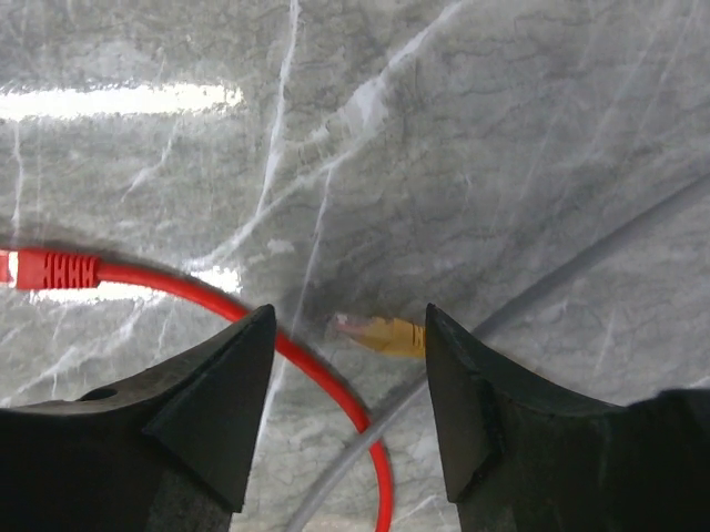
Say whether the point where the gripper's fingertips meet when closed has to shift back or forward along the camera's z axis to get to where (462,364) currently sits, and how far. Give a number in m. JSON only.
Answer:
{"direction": "back", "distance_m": 0.055}

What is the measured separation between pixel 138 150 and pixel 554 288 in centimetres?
15.3

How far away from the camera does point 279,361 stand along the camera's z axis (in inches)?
6.58

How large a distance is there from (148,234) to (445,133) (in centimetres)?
10.5

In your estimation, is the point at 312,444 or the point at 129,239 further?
the point at 312,444

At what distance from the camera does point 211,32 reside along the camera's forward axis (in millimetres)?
128

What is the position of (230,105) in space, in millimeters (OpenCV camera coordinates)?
(-42, -49, 136)

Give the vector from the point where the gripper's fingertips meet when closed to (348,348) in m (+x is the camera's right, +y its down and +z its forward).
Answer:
(0.000, 0.014, 0.018)

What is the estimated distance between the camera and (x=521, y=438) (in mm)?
58

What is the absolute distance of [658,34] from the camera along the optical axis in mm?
137

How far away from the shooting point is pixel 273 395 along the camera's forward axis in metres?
0.172

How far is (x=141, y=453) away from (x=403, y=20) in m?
0.130

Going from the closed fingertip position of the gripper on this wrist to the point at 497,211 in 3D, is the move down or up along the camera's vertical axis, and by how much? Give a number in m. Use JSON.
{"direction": "up", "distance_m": 0.037}

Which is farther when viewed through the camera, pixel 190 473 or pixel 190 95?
pixel 190 95

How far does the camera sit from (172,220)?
5.76 inches

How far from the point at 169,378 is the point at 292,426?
10.2cm

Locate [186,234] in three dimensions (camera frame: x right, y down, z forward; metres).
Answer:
(-0.060, -0.010, 0.148)

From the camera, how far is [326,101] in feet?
0.450

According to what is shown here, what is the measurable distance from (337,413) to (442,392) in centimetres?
7.3

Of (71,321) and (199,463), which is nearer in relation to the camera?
(199,463)

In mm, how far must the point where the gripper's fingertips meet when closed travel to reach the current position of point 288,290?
25

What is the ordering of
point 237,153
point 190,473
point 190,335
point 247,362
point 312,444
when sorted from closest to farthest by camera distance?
1. point 190,473
2. point 247,362
3. point 237,153
4. point 190,335
5. point 312,444

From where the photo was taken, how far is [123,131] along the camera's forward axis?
5.35 inches

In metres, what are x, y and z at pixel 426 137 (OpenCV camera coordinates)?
(0.021, -0.041, 0.143)

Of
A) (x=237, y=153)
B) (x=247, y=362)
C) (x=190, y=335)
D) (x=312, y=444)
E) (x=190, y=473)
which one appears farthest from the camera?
(x=312, y=444)

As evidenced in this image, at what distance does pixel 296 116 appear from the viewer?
5.43 inches
